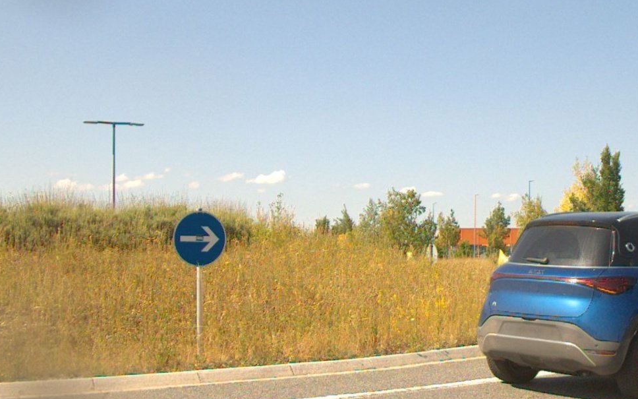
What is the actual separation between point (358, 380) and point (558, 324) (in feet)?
8.13

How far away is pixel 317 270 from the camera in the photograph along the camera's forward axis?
17.8 meters

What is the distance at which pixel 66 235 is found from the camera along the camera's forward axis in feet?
57.9

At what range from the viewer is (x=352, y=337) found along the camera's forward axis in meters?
12.4

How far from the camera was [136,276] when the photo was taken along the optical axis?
51.5 feet

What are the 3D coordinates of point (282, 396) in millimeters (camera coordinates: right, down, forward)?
(-322, 1679, 9577)

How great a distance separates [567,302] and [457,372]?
8.19 ft

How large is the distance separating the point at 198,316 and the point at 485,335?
558 centimetres

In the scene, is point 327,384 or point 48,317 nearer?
point 327,384

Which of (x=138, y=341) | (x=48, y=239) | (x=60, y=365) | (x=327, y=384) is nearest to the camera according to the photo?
(x=327, y=384)

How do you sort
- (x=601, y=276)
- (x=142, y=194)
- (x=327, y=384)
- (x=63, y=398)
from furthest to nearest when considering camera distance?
(x=142, y=194)
(x=327, y=384)
(x=63, y=398)
(x=601, y=276)

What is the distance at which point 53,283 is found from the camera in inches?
588

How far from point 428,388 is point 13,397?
373cm

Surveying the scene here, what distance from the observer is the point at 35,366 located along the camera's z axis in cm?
1092

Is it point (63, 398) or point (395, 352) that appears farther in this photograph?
point (395, 352)

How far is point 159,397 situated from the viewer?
9637mm

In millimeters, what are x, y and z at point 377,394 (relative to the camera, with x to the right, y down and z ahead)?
(534, 1683, 9616)

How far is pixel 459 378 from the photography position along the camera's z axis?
34.5 feet

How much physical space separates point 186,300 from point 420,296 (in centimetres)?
370

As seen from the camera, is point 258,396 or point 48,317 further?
point 48,317

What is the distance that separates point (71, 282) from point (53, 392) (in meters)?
3.74

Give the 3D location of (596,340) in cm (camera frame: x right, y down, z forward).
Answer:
(229, 111, 861)

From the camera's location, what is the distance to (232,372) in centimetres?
1072
